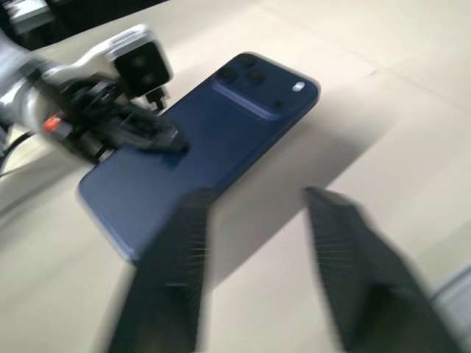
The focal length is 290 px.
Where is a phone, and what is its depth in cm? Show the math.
Pixel: (246, 106)
Endpoints: (103, 225), (291, 71)
Size in pixels = sqrt((291 - 103)**2 + (225 - 71)**2) = 243 px
Physical size ~ 16.0 cm
Depth = focal length * physical size / size in pixels = 290 * 16.0 / 243 = 19.1 cm
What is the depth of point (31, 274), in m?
0.219
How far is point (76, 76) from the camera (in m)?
0.209
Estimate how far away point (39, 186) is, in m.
0.290
